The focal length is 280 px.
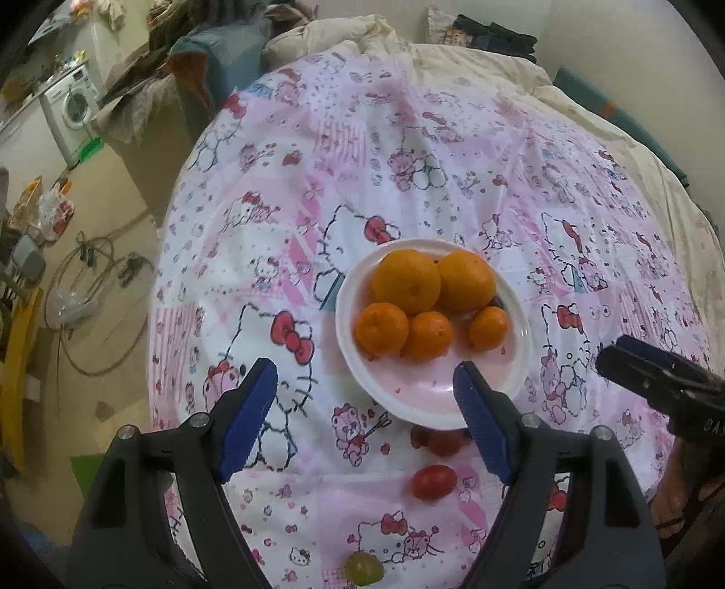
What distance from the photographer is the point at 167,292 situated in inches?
10.28

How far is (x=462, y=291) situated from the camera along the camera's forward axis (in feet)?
0.82

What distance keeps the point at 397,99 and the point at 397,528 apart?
0.60 m

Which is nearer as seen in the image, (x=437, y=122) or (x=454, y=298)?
(x=454, y=298)

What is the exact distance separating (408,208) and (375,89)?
328 mm

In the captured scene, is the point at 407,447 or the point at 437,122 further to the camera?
the point at 437,122

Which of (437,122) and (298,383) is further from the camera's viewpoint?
(437,122)

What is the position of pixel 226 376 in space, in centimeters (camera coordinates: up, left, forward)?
(-6.9, 11.1, 19.9)

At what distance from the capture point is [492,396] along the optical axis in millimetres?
84

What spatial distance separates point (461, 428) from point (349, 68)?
686 mm

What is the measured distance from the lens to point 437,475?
0.596 ft

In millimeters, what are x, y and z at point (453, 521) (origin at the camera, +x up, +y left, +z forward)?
(-197, -76, 168)

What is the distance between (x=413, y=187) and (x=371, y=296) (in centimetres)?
17.5

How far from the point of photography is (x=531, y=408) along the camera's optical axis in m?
0.23

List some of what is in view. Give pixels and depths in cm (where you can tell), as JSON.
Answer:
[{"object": "white plate", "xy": [521, 358], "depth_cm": 24.1}, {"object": "pink cartoon cloth", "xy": [453, 150], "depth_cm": 41.9}, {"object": "green grape", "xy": [364, 569]}]

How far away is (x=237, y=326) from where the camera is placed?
0.22 metres

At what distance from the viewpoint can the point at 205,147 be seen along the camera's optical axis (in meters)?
0.29

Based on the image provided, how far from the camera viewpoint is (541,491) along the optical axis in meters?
0.04
